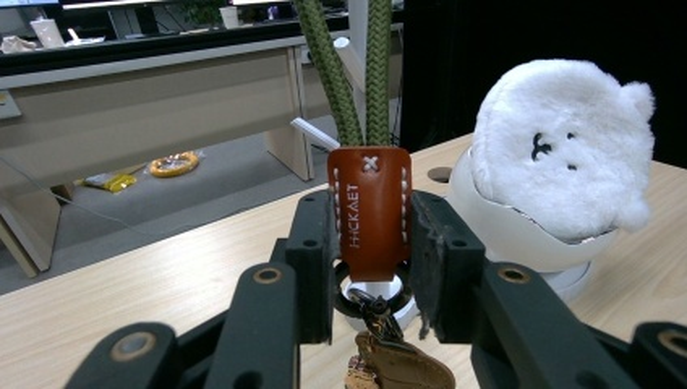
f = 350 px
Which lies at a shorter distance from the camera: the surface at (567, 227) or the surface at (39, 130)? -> Between the surface at (567, 227) and the surface at (39, 130), the one more in the foreground is the surface at (567, 227).
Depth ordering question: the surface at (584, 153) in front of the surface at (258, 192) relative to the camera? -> yes
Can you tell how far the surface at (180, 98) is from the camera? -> In this image, the depth of the surface at (180, 98) is roughly 1.33 m.
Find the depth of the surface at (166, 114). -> The camera sees the surface at (166, 114) at a depth of 1.33 m.
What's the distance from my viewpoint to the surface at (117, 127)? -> The camera is separated from the surface at (117, 127) by 1.26 m.
